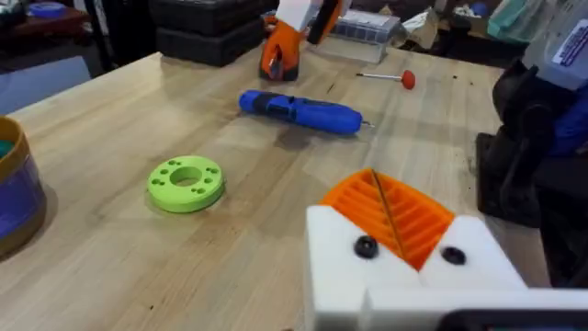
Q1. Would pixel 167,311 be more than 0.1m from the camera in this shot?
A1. Yes

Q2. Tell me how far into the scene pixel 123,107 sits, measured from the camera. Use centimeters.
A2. 57.1cm

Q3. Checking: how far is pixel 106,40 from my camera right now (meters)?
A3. 2.608m

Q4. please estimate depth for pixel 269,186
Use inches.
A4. 17.0in

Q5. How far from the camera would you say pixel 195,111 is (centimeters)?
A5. 57.2cm

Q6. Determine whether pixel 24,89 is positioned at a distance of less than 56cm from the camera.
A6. No

